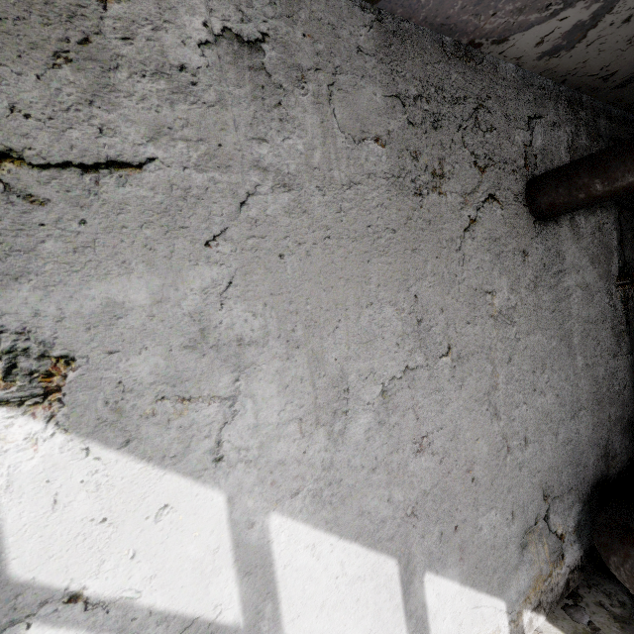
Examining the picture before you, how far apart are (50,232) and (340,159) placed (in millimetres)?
2164

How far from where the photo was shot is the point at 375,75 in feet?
9.86

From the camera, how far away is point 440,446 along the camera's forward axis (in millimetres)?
3168

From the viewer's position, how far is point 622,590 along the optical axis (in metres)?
4.07

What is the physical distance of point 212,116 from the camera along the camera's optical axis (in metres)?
2.27

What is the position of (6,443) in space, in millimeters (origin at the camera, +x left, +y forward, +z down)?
(1647, 1681, 670)

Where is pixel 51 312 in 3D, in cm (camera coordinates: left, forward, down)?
(150, 179, -3)

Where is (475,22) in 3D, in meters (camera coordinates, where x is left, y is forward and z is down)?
(-1.70, 3.38, -3.14)

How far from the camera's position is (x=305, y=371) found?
2.51m

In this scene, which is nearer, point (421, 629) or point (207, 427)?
point (207, 427)

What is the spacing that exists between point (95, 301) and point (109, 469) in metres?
1.00

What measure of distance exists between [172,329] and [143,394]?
0.44 m

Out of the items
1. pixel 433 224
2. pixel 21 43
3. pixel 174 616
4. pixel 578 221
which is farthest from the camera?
pixel 578 221

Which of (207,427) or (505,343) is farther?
(505,343)

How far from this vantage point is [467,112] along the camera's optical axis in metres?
3.62

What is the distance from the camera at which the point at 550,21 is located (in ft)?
11.5

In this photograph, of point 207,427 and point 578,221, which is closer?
point 207,427

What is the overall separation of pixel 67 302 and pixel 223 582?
2078mm

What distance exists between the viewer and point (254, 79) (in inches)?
95.6

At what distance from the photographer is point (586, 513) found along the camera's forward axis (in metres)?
4.43

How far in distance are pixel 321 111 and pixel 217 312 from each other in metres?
1.93

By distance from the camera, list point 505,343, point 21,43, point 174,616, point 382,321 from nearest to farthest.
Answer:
point 21,43
point 174,616
point 382,321
point 505,343

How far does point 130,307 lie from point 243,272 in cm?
76
